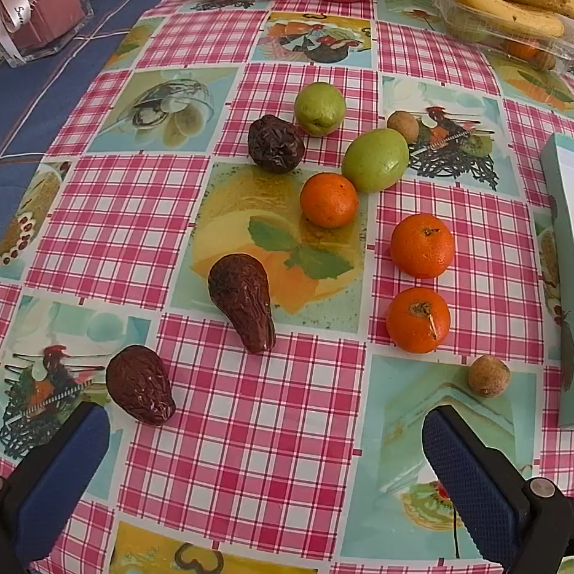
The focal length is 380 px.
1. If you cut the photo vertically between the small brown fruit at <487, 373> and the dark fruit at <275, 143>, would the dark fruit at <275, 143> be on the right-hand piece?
no
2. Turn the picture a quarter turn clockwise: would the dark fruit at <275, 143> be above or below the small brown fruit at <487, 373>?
above
